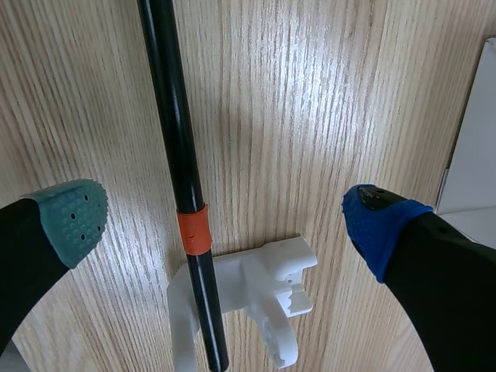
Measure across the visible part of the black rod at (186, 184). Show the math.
Actual span ≈ 1.0 cm
Edges: (173, 187), (200, 182)
Span in pixels = √((200 − 173)² + (187 − 182)²) = 27 px
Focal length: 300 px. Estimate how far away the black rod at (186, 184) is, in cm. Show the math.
Distance = focal length × actual span ÷ span in pixels = 300 × 1.0 ÷ 27 = 11.1 cm
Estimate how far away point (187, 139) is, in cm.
10.7
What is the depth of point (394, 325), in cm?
27.8
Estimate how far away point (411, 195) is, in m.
0.201
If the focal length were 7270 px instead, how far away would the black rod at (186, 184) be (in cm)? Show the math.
Distance = focal length × actual span ÷ span in pixels = 7270 × 1.0 ÷ 27 = 269.3 cm
